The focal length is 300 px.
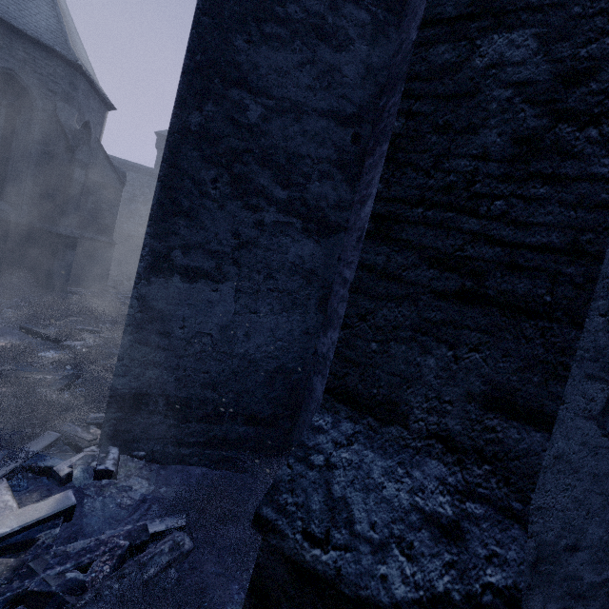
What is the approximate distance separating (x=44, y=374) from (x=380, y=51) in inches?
279

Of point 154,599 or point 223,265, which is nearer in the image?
point 154,599

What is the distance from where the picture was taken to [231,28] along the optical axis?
3607 millimetres

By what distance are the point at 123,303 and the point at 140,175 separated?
19.4m

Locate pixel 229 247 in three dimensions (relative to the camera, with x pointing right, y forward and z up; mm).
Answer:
(-950, 3871, 720)

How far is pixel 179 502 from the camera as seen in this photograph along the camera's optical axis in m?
3.31

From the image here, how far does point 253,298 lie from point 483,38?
340 cm

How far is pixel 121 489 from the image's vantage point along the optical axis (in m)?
3.39

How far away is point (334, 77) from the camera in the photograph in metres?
3.93

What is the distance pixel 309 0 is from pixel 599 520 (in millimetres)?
6159

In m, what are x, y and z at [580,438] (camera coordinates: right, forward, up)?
(2.14, 2.36, -1.04)

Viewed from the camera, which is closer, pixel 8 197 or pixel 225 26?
pixel 225 26

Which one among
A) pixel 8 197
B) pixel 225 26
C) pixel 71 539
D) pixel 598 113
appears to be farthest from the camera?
pixel 8 197

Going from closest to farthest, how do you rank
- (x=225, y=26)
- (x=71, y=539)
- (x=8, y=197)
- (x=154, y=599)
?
(x=154, y=599), (x=71, y=539), (x=225, y=26), (x=8, y=197)

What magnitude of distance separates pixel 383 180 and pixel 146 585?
332 cm

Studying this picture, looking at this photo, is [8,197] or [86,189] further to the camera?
[86,189]

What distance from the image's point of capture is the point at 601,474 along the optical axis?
246cm

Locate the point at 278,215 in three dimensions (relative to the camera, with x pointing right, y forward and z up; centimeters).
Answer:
(-34, 396, 116)

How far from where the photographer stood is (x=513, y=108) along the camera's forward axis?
86 cm

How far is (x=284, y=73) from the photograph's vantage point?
3.79 m

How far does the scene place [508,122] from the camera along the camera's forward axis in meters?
0.87

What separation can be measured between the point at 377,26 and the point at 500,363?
16.3ft

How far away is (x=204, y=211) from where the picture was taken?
3.76 meters
